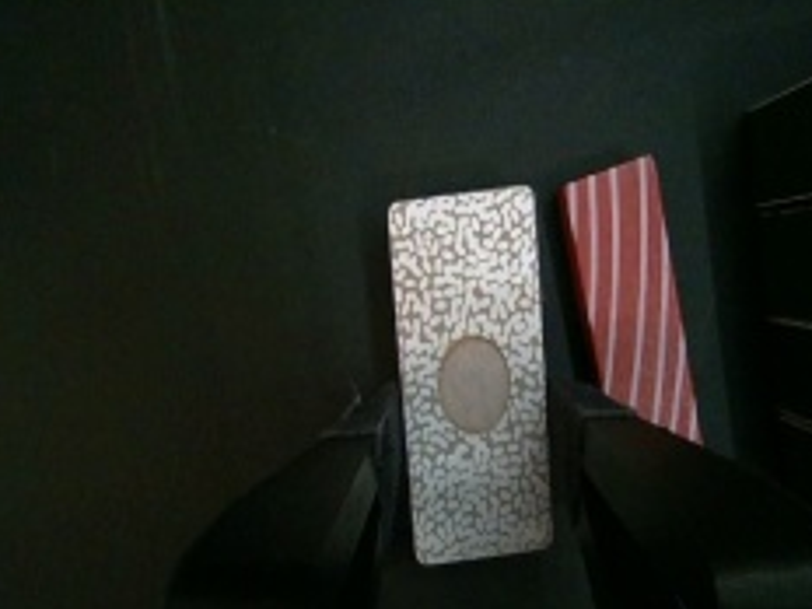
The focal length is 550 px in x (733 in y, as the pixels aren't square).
20 mm wide hole, the rice pass or not
Write 1 for yes and 0 for no.
=> 0
What's the camera depth reading for the rice?
=> 136 mm or so.
Report the depth value at the salmon.
=> Estimated at 146 mm.
